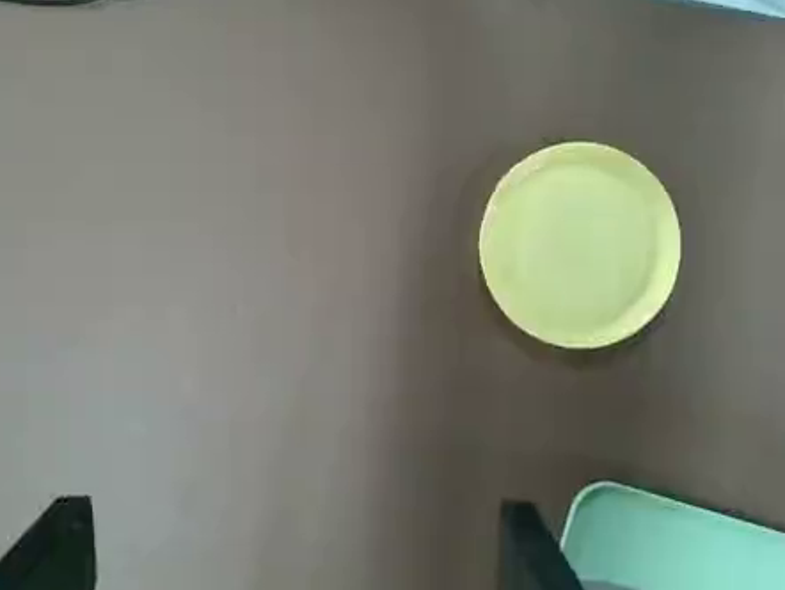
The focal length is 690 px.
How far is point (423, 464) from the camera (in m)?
0.624
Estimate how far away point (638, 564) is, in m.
0.629
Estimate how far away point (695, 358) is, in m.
0.639
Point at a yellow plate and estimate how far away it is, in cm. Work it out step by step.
Pixel: (579, 231)
Edge pixels: (580, 143), (580, 347)
Size in the image = 347 - 143 = 204 px
Physical size ≈ 18.5 cm
Depth = focal length × physical size / size in the image = 690 × 18.5 / 204 = 62.6 cm
